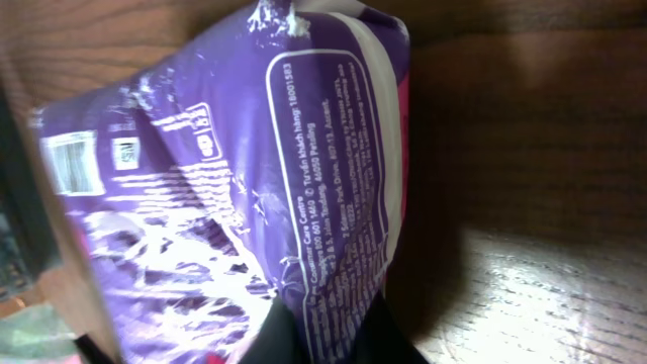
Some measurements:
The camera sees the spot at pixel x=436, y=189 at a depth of 3.8 inches.
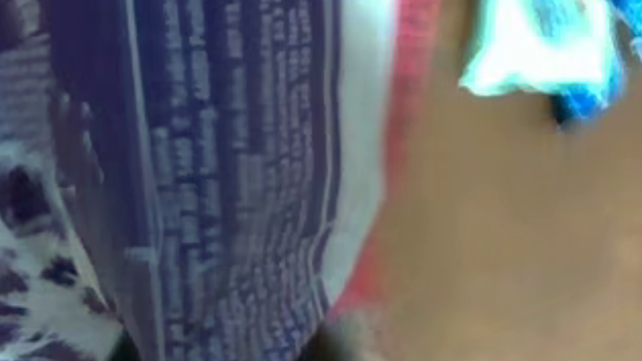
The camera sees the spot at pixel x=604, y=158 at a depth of 19.6 inches.
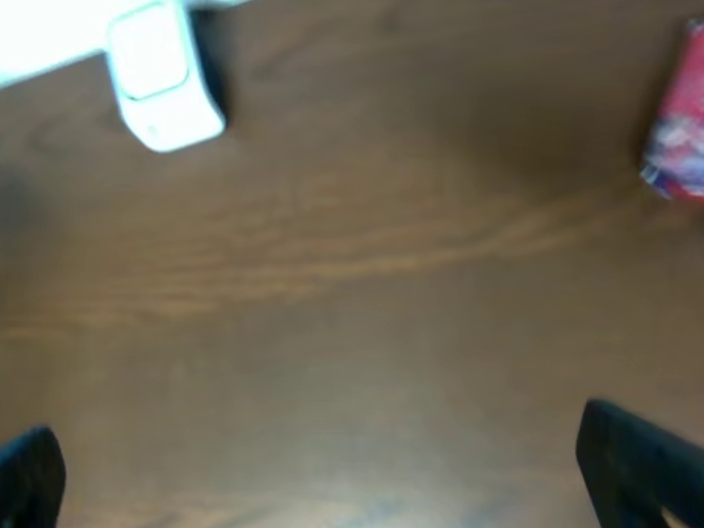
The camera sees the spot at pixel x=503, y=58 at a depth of 18.8 inches.
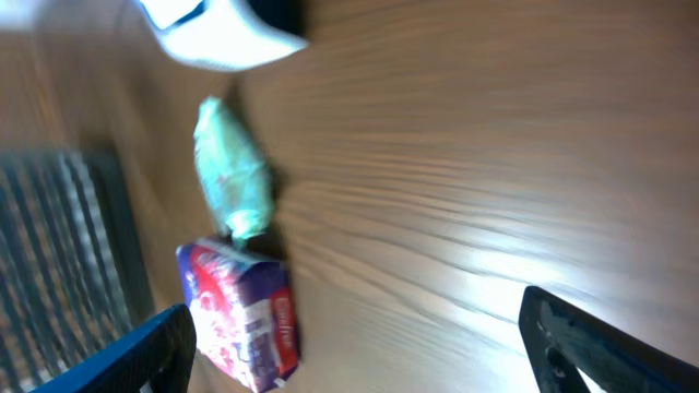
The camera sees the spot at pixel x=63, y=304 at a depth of 20.8 inches.
